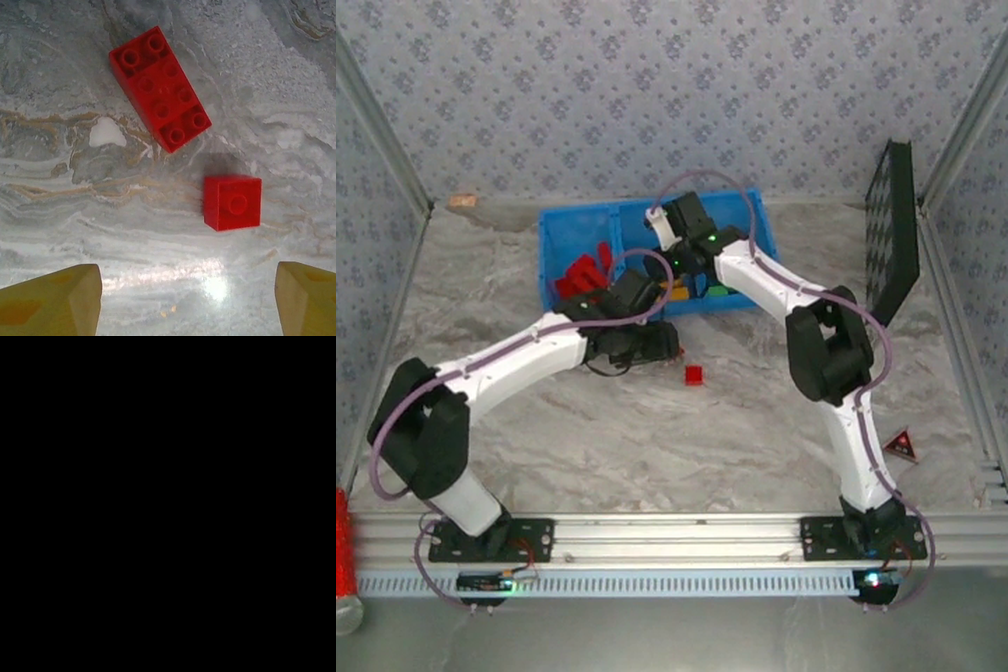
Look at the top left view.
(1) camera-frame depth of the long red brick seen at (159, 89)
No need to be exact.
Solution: Approx. 7 in
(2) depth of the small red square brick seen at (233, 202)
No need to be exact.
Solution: Approx. 8 in
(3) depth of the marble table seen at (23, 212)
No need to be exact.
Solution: Approx. 7 in
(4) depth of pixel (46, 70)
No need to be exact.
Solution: Approx. 7 in
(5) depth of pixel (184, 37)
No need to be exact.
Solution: Approx. 7 in
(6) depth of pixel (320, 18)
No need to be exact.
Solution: Approx. 9 in
